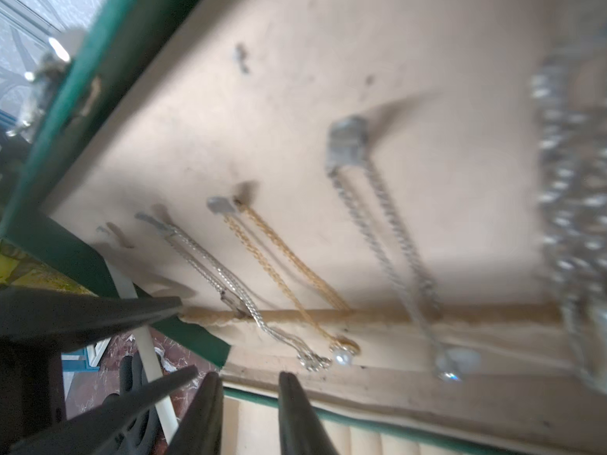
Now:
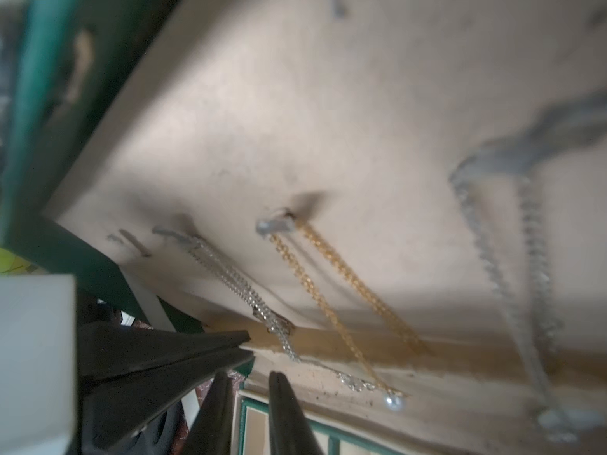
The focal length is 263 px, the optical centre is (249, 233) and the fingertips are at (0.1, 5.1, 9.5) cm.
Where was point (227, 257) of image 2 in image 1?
[196, 244]
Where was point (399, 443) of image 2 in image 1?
[345, 408]
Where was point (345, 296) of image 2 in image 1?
[288, 271]
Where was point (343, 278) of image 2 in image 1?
[283, 255]
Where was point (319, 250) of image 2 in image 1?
[262, 230]
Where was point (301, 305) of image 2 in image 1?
[260, 289]
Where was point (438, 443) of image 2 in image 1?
[375, 405]
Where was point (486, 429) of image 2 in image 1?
[409, 387]
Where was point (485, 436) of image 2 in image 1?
[408, 394]
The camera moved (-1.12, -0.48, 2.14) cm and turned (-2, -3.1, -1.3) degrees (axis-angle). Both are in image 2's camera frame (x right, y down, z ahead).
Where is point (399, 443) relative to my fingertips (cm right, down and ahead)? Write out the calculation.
Match in image 1: (345, 408)
Lens distortion: small
Without the rotation = (345, 408) rotated by (2, 3.1, 1.3) degrees = (355, 401)
Shift in x = 355 - 399 = -44 px
Pixels from centre = 355 - 249 = 106 px
Depth = (focal length × move right - pixels from centre × move ahead) / shift = (263 × (-1.12) - 106 × 2.14) / (-44) = (-294.56 - 226.84) / (-44) = -521.4 / (-44) = 11.8 cm
Right of the camera ≈ 6.8 cm
Down from the camera ≈ 8.8 cm
From the fingertips = (right, down, depth) - fingertips = (6.8, 8.8, 11.8) - (0.1, 5.1, 9.5) = (6.7, 3.7, 2.3) cm
Between the fingers? no
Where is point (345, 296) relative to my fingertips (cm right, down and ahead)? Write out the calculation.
Match in image 1: (288, 271)
Lens distortion: small
Without the rotation = (288, 271) rotated by (2, 3.1, 1.3) degrees = (302, 263)
Shift in x = 302 - 345 = -43 px
Pixels from centre = 302 - 249 = 53 px
Depth = (focal length × move right - pixels from centre × move ahead) / shift = (263 × (-1.12) - 53 × 2.14) / (-43) = (-294.56 - 113.42) / (-43) = -407.98 / (-43) = 9.5 cm
Right of the camera ≈ 3.5 cm
Down from the camera ≈ 2.1 cm
From the fingertips = (right, down, depth) - fingertips = (3.5, 2.1, 9.5) - (0.1, 5.1, 9.5) = (3.4, -3.0, 0.0) cm
Between the fingers? no
